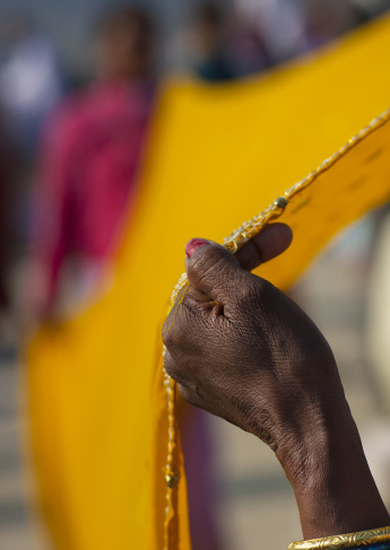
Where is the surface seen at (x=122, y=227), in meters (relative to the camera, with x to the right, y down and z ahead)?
(-0.22, -0.14, 2.72)

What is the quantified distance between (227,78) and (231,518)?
2.08 m

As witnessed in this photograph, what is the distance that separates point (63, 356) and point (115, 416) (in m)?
0.75

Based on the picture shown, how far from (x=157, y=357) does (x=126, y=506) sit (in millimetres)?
395

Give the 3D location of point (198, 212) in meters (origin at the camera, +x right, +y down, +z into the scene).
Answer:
(0.01, -0.11, 1.54)

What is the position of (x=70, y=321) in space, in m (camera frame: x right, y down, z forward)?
(-0.31, 0.12, 2.27)

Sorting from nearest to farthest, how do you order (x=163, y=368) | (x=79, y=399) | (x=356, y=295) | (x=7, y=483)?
(x=163, y=368)
(x=79, y=399)
(x=7, y=483)
(x=356, y=295)

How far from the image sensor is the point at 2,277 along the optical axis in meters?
7.30

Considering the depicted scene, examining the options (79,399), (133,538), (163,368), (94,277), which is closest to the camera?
(163,368)

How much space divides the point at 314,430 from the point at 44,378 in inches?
69.3

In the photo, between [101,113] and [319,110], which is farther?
[101,113]

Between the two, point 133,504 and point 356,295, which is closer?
point 133,504

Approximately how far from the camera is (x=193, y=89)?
2.36m

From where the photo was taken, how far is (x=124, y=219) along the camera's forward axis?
2805 millimetres

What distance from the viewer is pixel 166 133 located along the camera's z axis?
2338mm

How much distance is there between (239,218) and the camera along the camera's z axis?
1221mm

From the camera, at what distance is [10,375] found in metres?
6.26

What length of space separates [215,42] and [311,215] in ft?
14.9

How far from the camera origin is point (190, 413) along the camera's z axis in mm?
1243

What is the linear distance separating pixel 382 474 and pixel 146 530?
4.82ft

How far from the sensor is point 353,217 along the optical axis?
121 cm

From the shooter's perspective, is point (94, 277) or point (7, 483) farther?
point (7, 483)

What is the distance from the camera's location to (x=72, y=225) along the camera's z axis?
3015 mm
